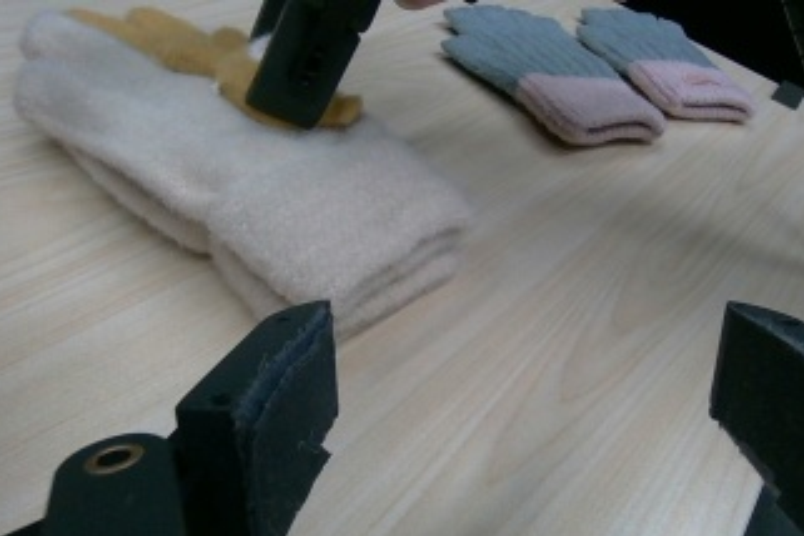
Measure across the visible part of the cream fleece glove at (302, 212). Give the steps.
Real size ≈ 16.2 cm
Edges: (23, 119), (455, 264)
Size in pixels = √((455 - 23)² + (264 - 119)²) = 456 px
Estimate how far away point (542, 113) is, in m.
0.288
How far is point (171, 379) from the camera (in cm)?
15.8
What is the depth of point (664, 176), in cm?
30.0
